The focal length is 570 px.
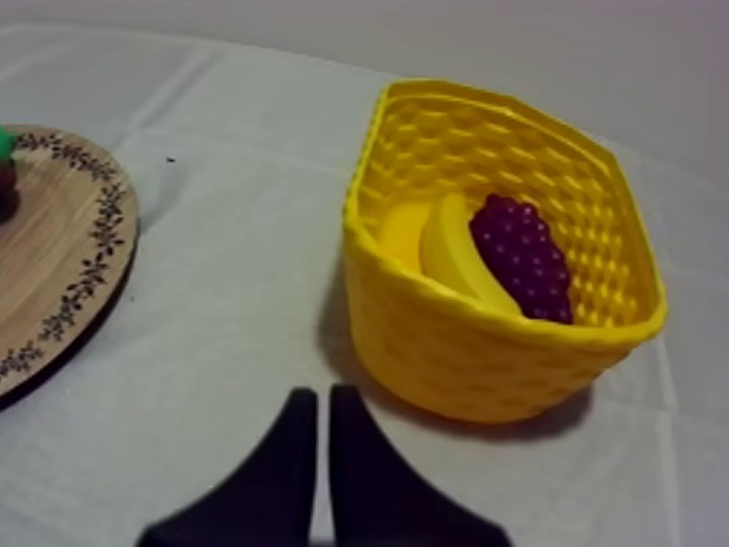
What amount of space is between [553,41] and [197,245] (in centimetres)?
45.4

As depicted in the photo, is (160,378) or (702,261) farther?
(702,261)

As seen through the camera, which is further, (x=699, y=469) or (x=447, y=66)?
(x=447, y=66)

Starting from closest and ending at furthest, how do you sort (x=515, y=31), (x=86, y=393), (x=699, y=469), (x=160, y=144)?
(x=86, y=393)
(x=699, y=469)
(x=160, y=144)
(x=515, y=31)

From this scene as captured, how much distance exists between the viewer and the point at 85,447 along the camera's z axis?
0.844 ft

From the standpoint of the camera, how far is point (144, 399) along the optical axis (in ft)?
0.936

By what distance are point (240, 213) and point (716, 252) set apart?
0.464 meters

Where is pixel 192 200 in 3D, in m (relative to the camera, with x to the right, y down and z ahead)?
(-0.128, -0.055, 0.407)

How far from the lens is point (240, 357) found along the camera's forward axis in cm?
31.8

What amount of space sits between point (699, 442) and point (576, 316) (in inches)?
5.13

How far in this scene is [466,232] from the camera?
1.276ft

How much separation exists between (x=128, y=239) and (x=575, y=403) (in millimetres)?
307

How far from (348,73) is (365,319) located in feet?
1.305

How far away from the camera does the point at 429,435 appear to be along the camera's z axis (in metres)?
0.305

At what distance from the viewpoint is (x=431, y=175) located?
42.8 centimetres

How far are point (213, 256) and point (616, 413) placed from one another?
0.287 metres

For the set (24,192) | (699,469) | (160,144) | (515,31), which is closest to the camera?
(699,469)

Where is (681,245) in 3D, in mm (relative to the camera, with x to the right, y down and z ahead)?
(312, -28, 494)

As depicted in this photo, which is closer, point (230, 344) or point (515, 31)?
point (230, 344)

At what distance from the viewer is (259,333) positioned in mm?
333

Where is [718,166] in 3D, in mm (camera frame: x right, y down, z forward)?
(458, -138, 620)

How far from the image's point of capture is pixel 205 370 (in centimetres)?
30.7

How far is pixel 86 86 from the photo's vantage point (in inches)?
19.74
